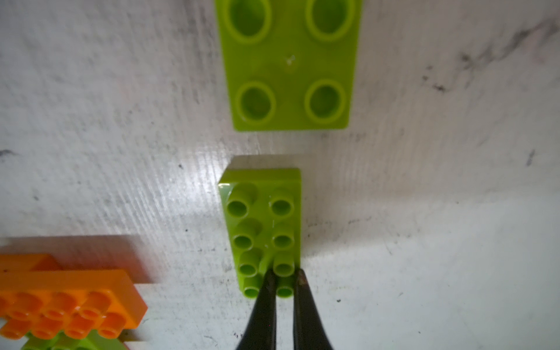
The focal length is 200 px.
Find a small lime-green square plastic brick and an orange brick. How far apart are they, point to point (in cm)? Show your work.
Small lime-green square plastic brick: pixel (259, 193), depth ≈ 7.7 cm
Orange brick: pixel (51, 302), depth ≈ 9.0 cm
Gap in the image plane ≈ 10.8 cm
Depth gap = 9.0 − 7.7 = 1.3 cm
Total distance = √(gap in the image plane² + depth gap²) = √(10.8² + 1.3²) = 10.9 cm
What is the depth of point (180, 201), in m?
0.09
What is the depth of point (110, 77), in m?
0.07
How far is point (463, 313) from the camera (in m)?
0.14
